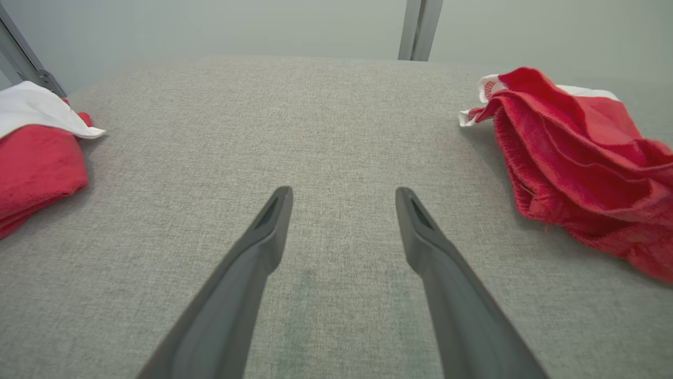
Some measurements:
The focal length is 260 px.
| camera range to the spot at 316,158 (centimetres) | 19.9 |
| est. distance the spot at 502,220 to the spot at 141,84 (centimetres) | 39.5 |
| the spot at 141,84 distance to camera (centimetres) | 29.9 |
| the spot at 144,216 distance from viewpoint (centimetres) | 16.4 |
| depth at the spot at 354,253 (centimetres) | 14.8 |
| camera range to the spot at 311,267 (centimetres) | 14.3 |
